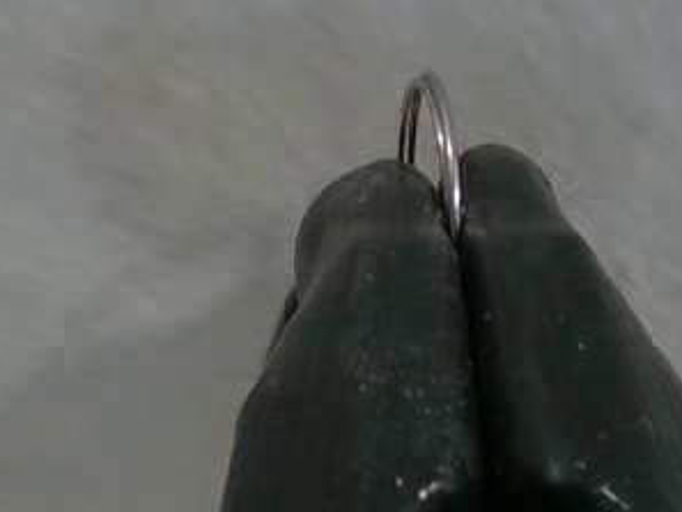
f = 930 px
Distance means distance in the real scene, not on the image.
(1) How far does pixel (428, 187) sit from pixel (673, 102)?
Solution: approximately 31 mm
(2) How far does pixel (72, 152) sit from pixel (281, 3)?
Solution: approximately 37 mm
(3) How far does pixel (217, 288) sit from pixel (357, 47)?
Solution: approximately 38 mm
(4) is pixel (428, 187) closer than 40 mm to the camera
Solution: no
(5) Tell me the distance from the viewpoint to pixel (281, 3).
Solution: approximately 110 mm
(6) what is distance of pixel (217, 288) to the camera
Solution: approximately 126 mm
